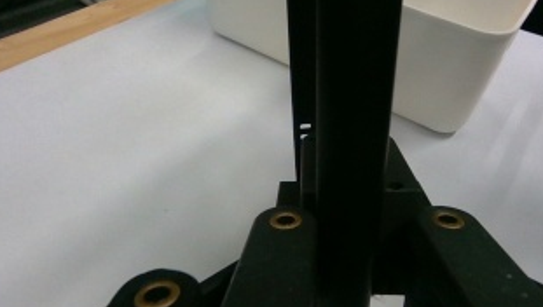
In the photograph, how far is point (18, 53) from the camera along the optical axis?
1.354 ft

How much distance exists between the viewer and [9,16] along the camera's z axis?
1.703m

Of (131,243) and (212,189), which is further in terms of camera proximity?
(212,189)

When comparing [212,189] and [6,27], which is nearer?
[212,189]

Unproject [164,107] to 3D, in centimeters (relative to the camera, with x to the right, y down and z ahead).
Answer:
(-8.6, -3.8, 31.9)

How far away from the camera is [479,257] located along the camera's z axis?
5.9cm

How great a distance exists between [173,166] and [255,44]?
0.499 ft

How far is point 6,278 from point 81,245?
0.038m

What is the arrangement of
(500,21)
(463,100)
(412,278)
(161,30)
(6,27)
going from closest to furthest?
(412,278), (463,100), (500,21), (161,30), (6,27)

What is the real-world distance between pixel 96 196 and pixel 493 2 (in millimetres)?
325

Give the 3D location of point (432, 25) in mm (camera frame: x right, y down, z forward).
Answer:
(104, -83, 235)

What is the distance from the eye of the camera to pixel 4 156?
0.285 meters

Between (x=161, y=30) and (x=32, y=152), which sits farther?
(x=161, y=30)

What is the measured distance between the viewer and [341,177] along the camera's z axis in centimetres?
6.9

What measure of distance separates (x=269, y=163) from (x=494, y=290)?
22.5 cm

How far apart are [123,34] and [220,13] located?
0.360 ft

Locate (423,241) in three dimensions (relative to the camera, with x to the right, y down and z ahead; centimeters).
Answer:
(2.8, 1.6, 6.7)

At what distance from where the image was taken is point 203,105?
32.0 cm

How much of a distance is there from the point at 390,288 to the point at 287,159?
0.648 ft

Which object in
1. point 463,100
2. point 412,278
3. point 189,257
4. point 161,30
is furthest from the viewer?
point 161,30

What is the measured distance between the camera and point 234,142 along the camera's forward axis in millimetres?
291

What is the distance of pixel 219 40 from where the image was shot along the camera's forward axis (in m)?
0.389

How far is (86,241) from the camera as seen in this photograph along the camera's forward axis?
235 mm
